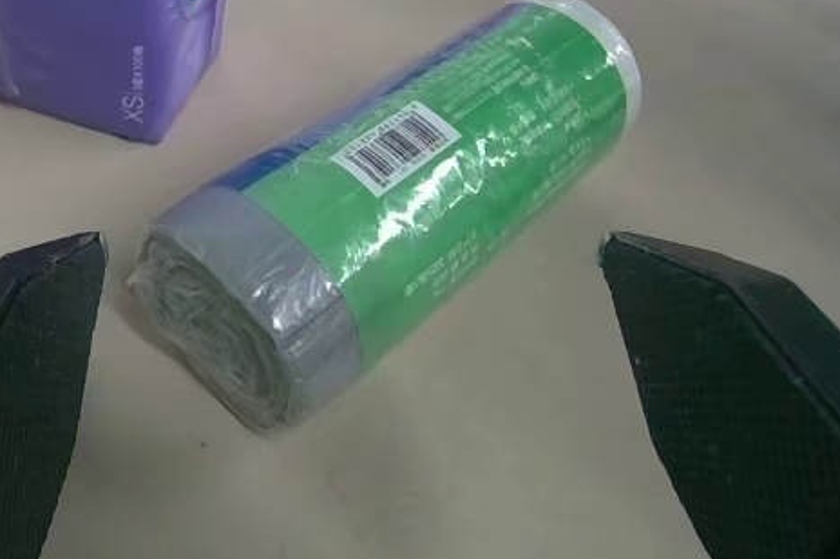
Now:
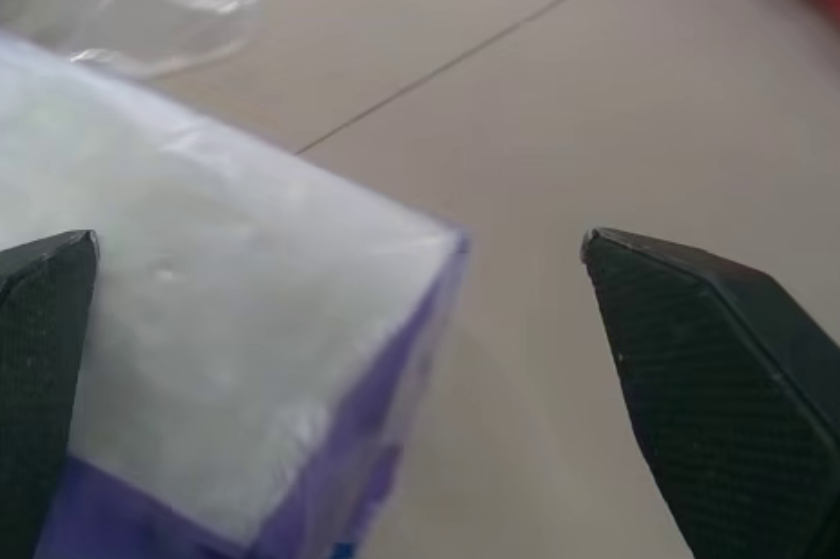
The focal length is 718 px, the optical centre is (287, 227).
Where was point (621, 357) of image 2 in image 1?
on the gripper
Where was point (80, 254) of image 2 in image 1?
on the gripper
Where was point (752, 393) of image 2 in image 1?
on the gripper
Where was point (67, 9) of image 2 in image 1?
out of view
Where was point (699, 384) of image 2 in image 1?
on the gripper
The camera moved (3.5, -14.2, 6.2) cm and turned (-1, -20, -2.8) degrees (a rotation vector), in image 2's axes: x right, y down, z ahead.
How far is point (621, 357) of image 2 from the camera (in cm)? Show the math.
In image 1: it moves with the camera, so can't triangulate
Depth ≈ 9.2 cm
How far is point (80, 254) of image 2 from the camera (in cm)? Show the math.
In image 1: it moves with the camera, so can't triangulate
Depth ≈ 9.8 cm
